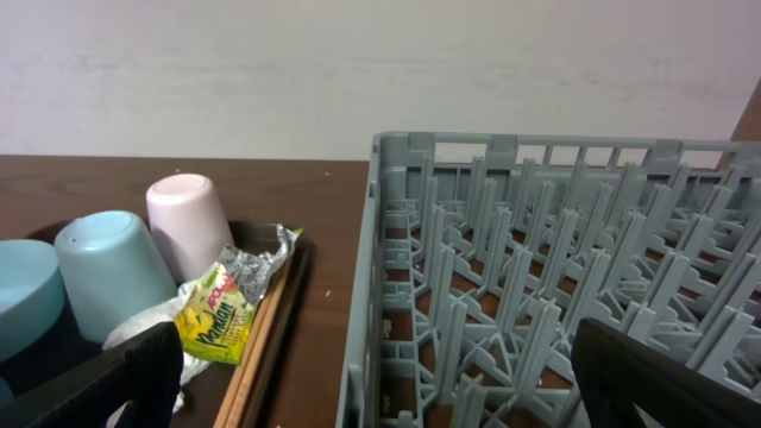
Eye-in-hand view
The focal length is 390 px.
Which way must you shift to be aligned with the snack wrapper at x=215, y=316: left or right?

Left.

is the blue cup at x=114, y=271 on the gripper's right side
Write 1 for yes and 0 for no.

0

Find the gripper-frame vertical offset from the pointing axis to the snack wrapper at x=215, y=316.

Down 5.0 in.

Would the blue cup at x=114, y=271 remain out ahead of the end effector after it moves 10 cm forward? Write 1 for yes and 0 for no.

1

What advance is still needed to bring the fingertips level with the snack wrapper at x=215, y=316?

6.5 in.

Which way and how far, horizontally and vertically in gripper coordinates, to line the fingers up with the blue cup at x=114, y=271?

Left 7.6 in / down 3.3 in.

